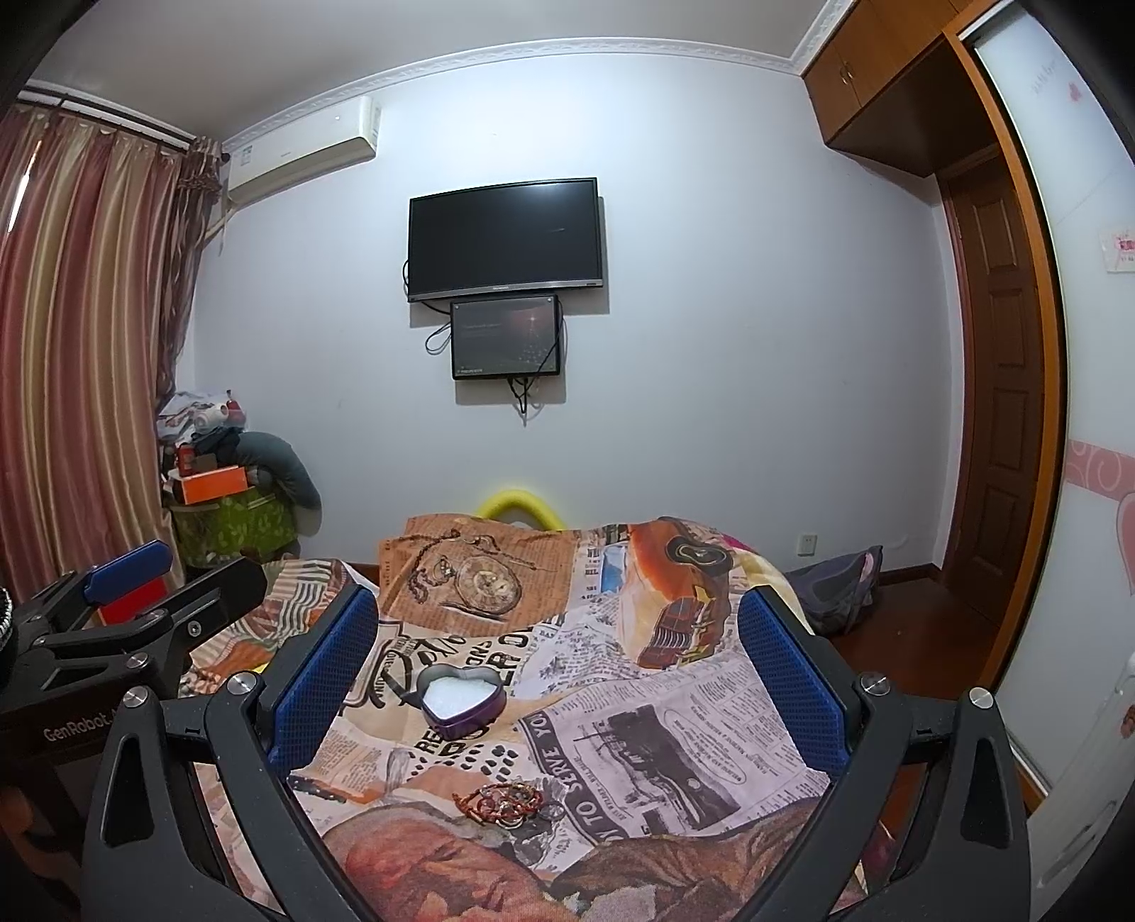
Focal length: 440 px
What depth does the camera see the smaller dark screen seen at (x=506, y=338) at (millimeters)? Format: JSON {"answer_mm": 1491}
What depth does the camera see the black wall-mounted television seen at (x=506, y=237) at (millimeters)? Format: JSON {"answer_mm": 1423}
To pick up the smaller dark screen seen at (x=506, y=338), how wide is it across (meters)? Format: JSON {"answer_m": 0.381}
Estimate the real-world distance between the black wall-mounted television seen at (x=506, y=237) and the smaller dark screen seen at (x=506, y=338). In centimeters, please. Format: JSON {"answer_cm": 38.2}
